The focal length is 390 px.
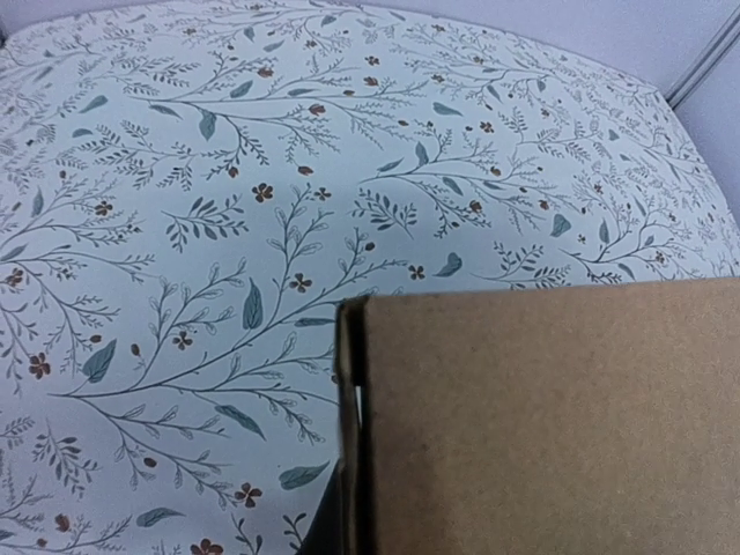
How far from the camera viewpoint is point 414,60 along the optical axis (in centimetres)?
40.1

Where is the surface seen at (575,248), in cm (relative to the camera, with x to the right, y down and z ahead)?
(19.3, -2.2, 32.9)

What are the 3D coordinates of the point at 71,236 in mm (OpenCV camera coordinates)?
(-223, -27, 240)

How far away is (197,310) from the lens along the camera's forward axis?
0.240 metres

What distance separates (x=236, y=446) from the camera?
0.209 meters

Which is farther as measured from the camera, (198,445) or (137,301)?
(137,301)

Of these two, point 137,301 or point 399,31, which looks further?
point 399,31

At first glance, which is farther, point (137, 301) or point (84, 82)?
point (84, 82)

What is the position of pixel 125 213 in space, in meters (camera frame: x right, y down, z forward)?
(-0.181, -0.044, 0.257)

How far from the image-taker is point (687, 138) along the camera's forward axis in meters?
0.519

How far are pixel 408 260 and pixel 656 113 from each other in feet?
1.920

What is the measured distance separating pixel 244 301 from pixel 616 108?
0.575 meters

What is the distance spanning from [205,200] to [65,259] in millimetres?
118

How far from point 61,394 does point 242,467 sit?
0.129 m

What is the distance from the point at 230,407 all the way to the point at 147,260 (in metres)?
0.117

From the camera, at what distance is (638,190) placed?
397 mm

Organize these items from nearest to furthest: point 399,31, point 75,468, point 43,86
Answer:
1. point 75,468
2. point 43,86
3. point 399,31

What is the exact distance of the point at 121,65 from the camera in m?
0.322

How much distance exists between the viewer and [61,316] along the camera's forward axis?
8.46 inches

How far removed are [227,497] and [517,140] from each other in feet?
1.321

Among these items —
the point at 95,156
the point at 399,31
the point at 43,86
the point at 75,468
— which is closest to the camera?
the point at 75,468

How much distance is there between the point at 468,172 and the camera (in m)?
0.338

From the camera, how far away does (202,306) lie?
241 millimetres
